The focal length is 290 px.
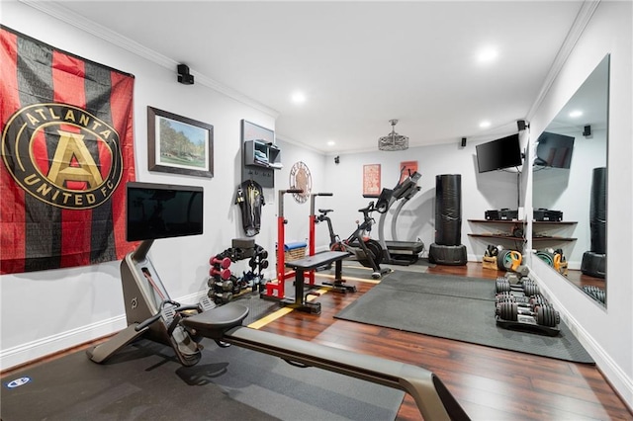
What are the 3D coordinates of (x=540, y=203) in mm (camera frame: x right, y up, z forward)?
(2952, 98, 3834)

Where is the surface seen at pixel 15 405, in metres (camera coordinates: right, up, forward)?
(-1.75, -1.13, 1.69)

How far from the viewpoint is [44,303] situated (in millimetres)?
2291

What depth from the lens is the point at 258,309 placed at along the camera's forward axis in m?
3.36

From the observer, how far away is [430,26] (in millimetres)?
2611

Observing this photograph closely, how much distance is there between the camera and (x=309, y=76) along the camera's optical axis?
363 centimetres

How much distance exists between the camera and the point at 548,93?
3.79 metres

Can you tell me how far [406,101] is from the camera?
4461mm

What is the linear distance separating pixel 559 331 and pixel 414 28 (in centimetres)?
308

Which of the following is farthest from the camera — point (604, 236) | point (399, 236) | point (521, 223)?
point (399, 236)

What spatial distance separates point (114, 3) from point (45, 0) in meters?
0.49

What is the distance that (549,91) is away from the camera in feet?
12.2

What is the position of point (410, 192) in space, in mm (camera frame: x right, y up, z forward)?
(1909, 370, 5879)

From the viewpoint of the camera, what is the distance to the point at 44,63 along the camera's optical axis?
2.28 metres

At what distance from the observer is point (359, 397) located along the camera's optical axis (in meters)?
1.78

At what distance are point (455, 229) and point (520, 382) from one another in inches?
180

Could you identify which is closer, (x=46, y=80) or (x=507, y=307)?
(x=46, y=80)

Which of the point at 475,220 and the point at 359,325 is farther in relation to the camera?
the point at 475,220

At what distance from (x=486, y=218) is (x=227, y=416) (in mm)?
6266

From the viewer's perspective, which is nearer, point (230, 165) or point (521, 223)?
point (230, 165)

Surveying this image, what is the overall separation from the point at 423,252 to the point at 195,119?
575cm

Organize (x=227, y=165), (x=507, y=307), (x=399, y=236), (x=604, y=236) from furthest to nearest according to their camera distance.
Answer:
(x=399, y=236)
(x=227, y=165)
(x=507, y=307)
(x=604, y=236)

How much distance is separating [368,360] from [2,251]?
8.61ft
